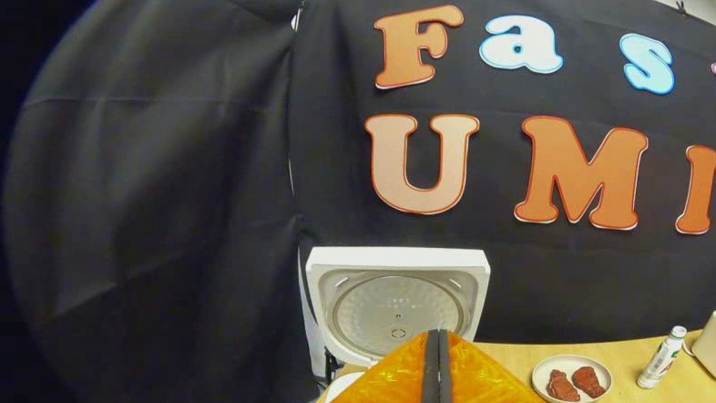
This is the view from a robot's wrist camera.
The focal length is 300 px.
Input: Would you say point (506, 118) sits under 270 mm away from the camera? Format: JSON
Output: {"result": false}
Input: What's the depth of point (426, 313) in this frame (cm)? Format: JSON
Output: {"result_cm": 37.4}
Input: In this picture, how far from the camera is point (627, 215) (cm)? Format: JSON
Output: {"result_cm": 52.3}
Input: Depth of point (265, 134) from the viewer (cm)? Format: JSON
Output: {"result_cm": 87.3}
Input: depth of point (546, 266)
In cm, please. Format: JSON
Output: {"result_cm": 64.9}
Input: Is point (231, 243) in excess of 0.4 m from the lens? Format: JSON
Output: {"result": true}
